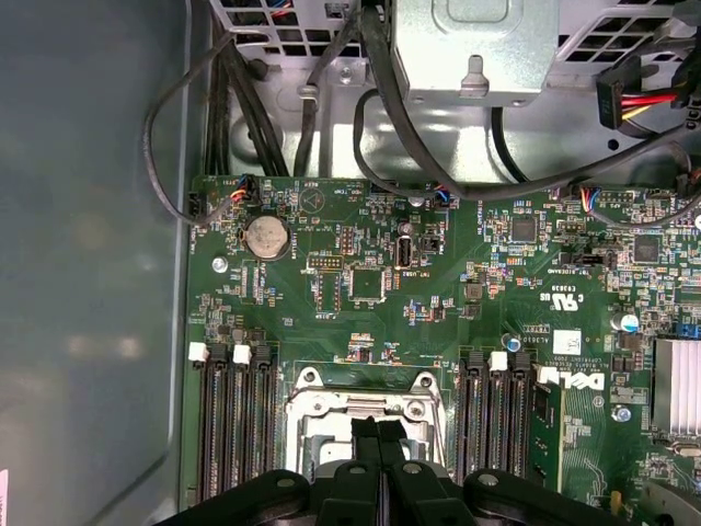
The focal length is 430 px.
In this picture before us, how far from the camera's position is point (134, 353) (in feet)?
0.567

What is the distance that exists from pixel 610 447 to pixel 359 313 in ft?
0.442

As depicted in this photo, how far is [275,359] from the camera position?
209 mm

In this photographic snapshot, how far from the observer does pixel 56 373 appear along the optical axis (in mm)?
128

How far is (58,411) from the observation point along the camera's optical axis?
13.0 cm

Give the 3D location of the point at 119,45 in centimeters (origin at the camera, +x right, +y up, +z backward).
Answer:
(-8.3, 8.0, -15.4)

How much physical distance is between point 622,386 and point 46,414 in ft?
0.761

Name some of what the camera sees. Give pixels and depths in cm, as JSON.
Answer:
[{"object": "green board", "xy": [362, 284], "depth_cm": 20.9}]

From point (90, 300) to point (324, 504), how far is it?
4.15 inches

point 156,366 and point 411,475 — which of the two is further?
point 156,366

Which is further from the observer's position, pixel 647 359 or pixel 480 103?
pixel 647 359

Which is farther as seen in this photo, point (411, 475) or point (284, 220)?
point (284, 220)

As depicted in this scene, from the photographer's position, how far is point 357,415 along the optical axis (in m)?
0.202

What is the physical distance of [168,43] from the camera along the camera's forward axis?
18.9cm

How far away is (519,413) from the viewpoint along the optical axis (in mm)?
202

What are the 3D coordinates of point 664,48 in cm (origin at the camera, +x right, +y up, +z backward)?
(14.0, 9.8, -19.1)

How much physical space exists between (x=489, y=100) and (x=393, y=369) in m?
0.127

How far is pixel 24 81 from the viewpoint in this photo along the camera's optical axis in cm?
11.2
